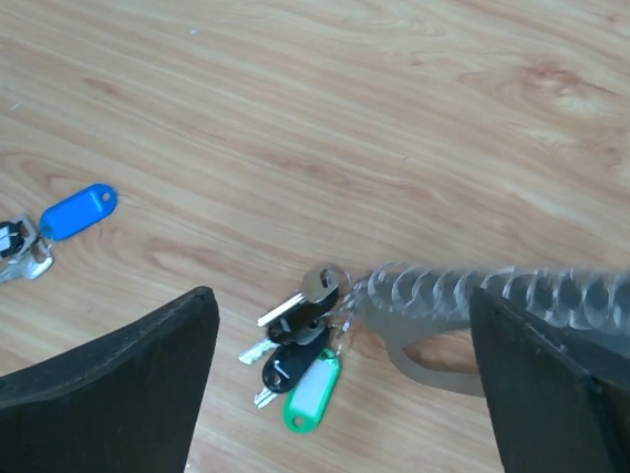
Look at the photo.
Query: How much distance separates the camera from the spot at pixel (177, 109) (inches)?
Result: Around 12.3 inches.
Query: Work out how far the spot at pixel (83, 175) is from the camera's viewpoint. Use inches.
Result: It's about 12.2 inches away.
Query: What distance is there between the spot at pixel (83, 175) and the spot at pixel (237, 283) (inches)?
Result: About 4.8 inches apart.
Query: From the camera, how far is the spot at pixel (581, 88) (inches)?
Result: 11.3 inches or so.
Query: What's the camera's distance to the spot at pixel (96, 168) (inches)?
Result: That's 12.2 inches.
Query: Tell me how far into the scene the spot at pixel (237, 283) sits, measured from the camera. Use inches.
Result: 11.2 inches from the camera.
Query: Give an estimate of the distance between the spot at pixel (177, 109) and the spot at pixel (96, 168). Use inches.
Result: Roughly 2.5 inches in a straight line.
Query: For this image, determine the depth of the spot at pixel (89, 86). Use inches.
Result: Roughly 12.6 inches.
